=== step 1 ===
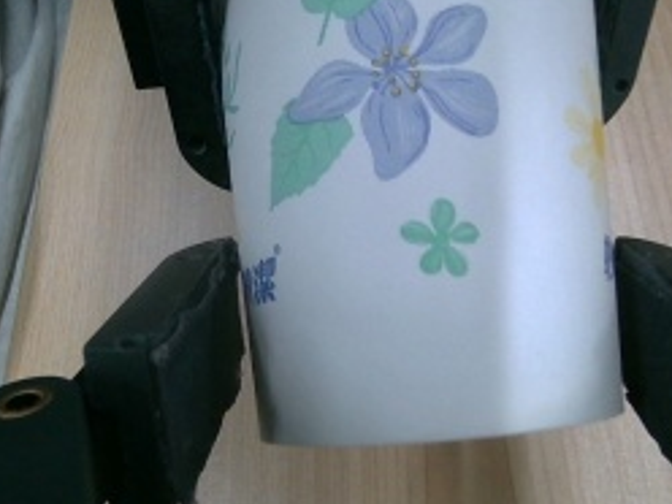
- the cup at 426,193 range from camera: 2.4 in
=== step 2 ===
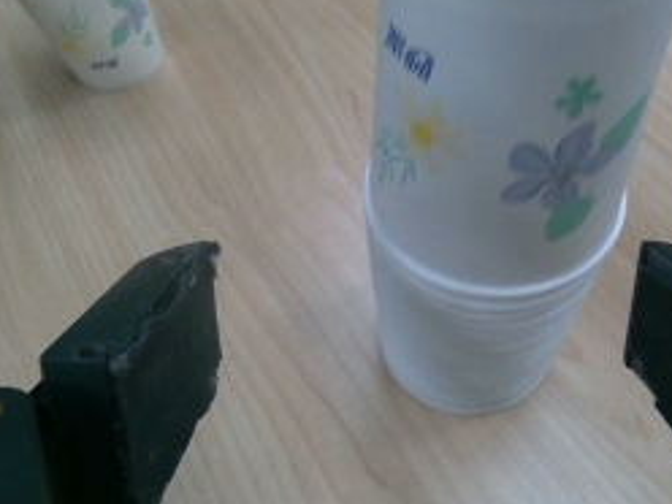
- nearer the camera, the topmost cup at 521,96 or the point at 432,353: the topmost cup at 521,96
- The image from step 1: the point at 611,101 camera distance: 4.3 in
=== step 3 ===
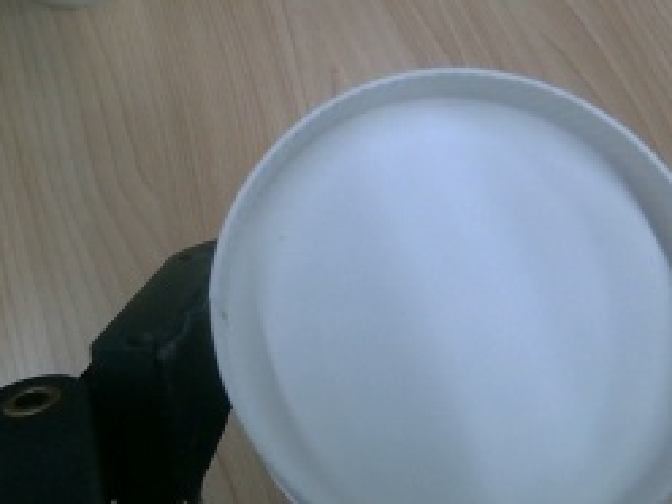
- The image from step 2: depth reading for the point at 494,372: 7.5 in
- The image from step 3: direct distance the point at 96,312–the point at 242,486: 3.6 in
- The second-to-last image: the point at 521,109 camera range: 4.1 in
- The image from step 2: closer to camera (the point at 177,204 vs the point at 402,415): the point at 402,415
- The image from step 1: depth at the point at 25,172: 7.9 in
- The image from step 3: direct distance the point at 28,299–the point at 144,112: 3.8 in
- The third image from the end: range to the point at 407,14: 2.5 in
